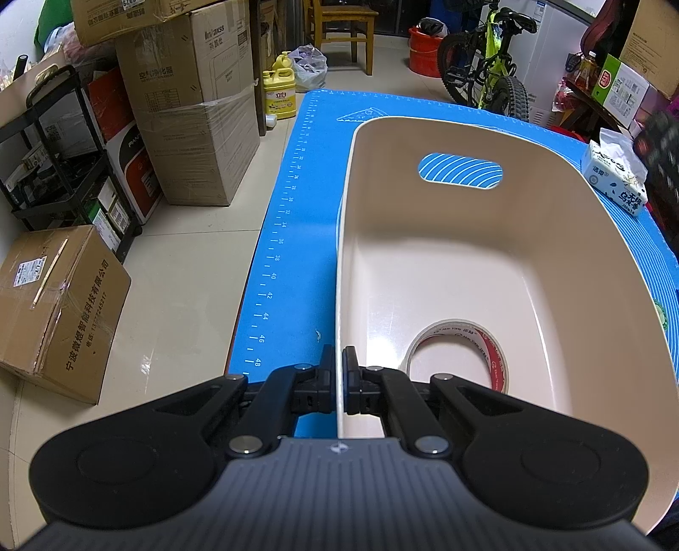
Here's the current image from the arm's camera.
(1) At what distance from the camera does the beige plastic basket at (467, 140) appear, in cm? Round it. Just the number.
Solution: 23
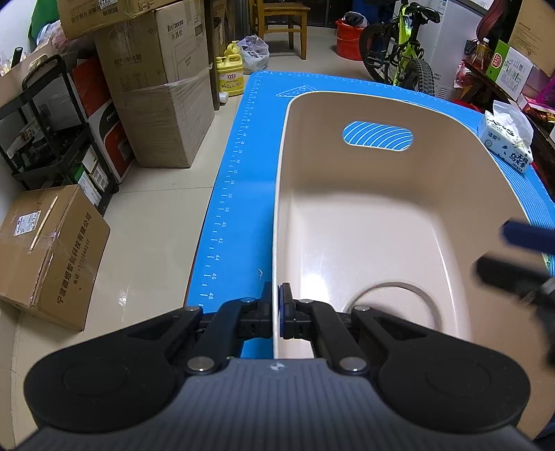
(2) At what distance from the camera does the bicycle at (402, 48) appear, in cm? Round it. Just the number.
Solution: 77
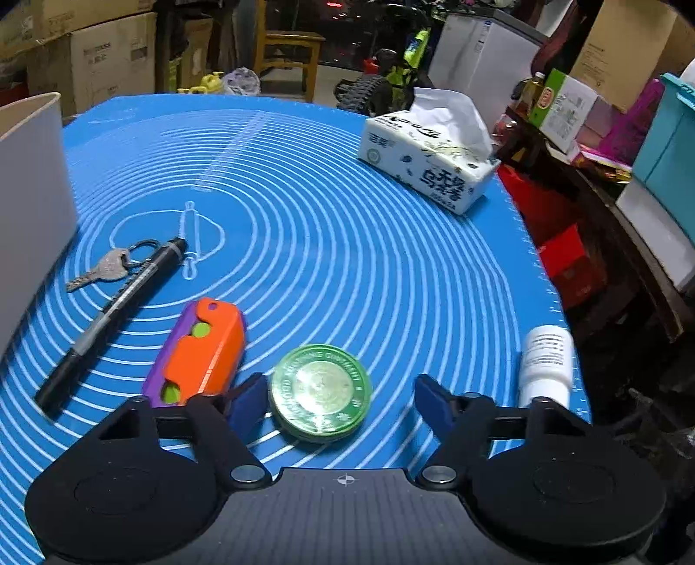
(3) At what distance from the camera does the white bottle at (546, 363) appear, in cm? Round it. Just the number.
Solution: 17
